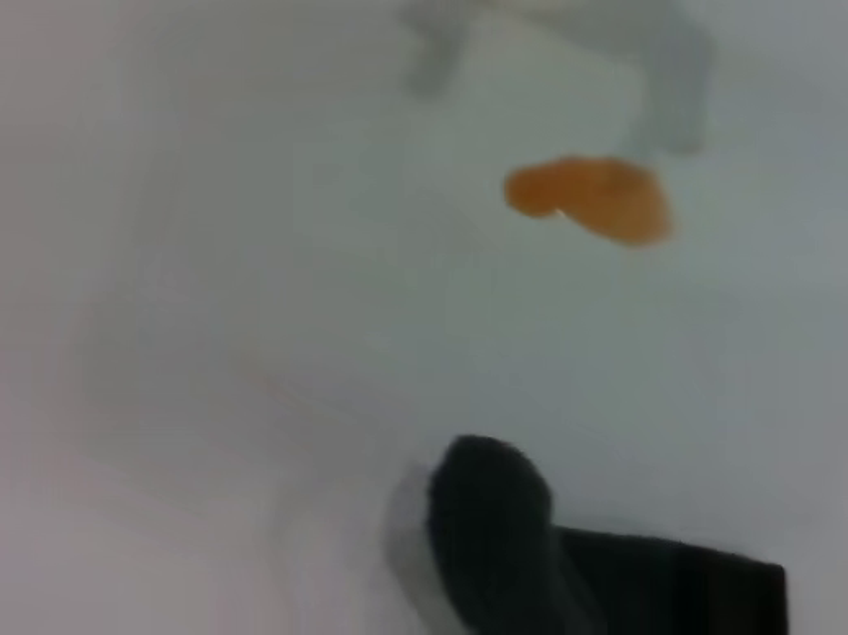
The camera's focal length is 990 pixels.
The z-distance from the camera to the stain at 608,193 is 32.1 cm.
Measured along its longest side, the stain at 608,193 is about 5.2 cm.
